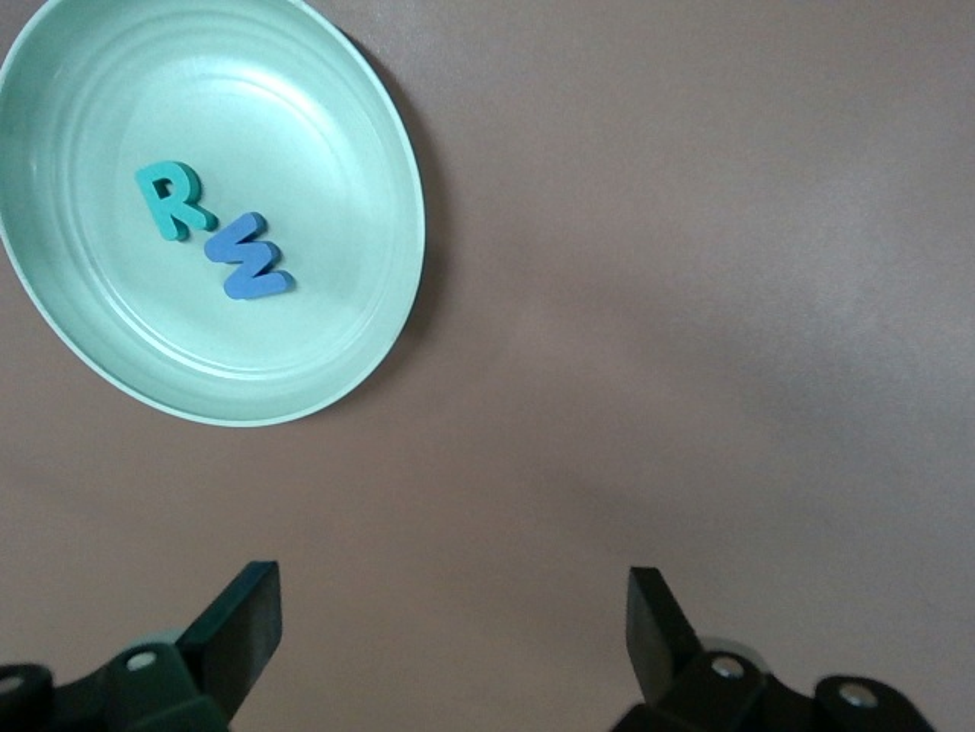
Query: Does the teal letter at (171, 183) have to move left or right to be centred horizontally in the picture?
Result: right
Query: Is the teal letter narrower than a width of 50 millimeters?
Result: Yes.
